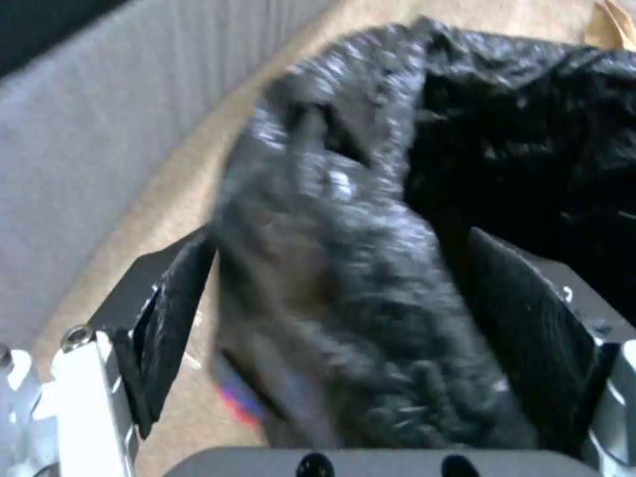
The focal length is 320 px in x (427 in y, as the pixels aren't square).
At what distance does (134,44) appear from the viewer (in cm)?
33.0

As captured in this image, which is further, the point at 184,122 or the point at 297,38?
the point at 297,38

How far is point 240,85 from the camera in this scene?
1.717 ft

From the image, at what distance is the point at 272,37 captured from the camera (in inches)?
21.72

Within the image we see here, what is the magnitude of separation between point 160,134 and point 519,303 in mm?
413

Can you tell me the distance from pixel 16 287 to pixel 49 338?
0.061 meters

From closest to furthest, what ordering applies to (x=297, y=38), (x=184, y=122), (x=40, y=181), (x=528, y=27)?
(x=40, y=181) → (x=184, y=122) → (x=297, y=38) → (x=528, y=27)

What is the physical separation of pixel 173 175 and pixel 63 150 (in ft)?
0.476

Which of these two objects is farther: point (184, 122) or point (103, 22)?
point (184, 122)

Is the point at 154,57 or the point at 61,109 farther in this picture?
the point at 154,57

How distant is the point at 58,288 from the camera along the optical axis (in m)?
0.332

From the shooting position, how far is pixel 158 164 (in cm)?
41.6

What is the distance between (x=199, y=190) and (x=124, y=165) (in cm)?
10.6

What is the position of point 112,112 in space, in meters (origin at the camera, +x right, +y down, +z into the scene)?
(-0.211, -0.097, 0.330)

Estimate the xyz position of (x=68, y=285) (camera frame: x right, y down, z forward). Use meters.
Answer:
(-0.266, 0.037, 0.343)

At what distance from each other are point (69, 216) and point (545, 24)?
1.001 m

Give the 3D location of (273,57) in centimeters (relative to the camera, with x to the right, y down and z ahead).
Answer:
(-8.0, -24.2, 57.5)

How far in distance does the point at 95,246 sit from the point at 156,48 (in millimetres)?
180

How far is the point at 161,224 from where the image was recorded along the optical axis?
0.413 m

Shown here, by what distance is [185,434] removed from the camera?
336 millimetres

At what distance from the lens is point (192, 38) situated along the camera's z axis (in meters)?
0.398

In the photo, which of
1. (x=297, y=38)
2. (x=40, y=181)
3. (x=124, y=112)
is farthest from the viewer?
(x=297, y=38)

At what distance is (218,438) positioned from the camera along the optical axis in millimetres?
337
